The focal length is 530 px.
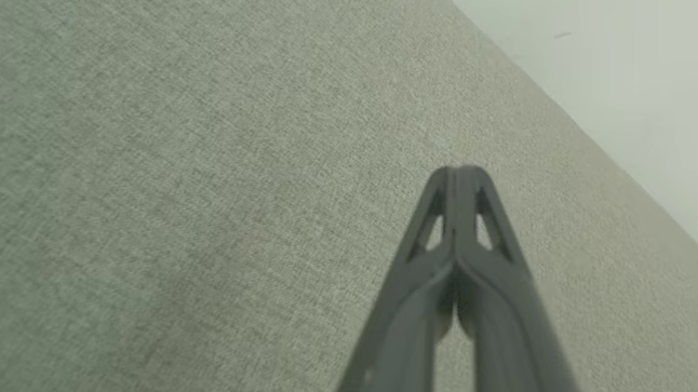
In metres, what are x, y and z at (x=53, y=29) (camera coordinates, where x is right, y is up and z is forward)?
(-0.089, 0.051, 0.170)

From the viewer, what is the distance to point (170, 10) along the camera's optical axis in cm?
19.8

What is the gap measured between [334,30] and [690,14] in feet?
1.487

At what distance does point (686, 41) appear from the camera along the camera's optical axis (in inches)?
20.07

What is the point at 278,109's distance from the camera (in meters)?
0.206

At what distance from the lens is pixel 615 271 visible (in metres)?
0.312

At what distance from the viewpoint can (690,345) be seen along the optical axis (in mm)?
334

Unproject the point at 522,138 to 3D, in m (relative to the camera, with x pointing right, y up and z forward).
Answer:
(0.107, 0.035, 0.319)

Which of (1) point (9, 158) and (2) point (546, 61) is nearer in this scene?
(1) point (9, 158)

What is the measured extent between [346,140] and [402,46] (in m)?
0.090

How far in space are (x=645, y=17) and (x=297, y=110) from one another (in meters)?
0.471

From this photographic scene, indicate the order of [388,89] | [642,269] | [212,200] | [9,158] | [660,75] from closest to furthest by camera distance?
[9,158] → [212,200] → [388,89] → [642,269] → [660,75]

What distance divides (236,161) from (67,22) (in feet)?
0.218

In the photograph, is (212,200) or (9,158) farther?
(212,200)

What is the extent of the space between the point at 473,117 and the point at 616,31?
0.347m

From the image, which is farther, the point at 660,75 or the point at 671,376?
the point at 660,75

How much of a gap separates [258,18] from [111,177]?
95 mm

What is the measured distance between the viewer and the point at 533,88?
0.402m

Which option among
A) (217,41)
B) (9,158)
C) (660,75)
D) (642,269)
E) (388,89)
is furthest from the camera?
(660,75)

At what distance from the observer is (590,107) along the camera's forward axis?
0.597 m

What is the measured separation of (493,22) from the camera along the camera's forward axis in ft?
1.811

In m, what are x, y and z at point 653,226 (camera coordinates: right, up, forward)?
(0.251, -0.028, 0.411)

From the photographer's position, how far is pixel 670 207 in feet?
2.201
